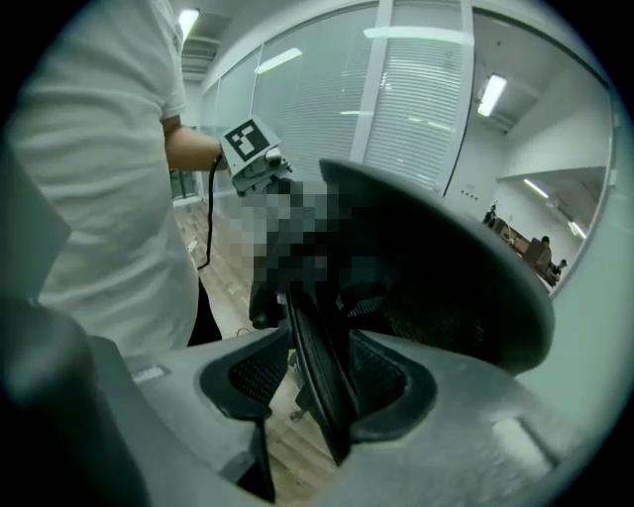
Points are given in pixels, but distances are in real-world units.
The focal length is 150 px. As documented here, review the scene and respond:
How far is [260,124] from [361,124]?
854mm

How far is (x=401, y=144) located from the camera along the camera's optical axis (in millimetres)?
633

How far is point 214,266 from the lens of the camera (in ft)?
5.226

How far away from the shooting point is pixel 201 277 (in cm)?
143.5

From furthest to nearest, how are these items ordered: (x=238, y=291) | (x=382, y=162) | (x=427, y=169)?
1. (x=238, y=291)
2. (x=382, y=162)
3. (x=427, y=169)

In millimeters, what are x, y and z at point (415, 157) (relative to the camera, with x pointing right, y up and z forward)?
(511, 502, 620)

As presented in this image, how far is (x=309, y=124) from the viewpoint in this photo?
0.939 meters

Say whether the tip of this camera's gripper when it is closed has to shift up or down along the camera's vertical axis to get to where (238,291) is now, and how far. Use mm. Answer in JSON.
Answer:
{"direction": "down", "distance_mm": 337}

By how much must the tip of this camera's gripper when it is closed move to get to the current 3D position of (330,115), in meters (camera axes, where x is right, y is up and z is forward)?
(0.093, 1.013, 0.706)

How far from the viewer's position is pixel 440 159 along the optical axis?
543mm

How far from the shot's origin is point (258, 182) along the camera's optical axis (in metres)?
0.237

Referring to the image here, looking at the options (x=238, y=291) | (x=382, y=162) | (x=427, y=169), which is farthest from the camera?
(x=238, y=291)

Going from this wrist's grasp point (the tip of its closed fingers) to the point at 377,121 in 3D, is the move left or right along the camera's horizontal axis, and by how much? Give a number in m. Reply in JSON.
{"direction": "right", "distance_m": 0.349}

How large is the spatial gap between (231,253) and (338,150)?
68.26 inches

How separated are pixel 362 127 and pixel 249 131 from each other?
0.864 meters

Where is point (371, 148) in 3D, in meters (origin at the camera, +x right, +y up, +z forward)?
(0.318, 0.623, 0.743)

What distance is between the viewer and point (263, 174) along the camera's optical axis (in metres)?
0.234

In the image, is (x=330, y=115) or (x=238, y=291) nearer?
(x=330, y=115)

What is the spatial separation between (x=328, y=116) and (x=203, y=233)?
239.3 centimetres

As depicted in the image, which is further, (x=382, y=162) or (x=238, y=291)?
(x=238, y=291)

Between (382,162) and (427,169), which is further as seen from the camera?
(382,162)

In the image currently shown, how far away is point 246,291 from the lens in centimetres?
142.2

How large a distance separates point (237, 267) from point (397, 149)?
6.109 feet

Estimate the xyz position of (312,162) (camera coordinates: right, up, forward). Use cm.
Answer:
(-4.2, 71.5, 106.7)

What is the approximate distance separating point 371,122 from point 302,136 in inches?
23.13

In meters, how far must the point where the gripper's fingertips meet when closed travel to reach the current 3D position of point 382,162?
0.938

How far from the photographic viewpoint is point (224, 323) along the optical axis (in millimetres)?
1127
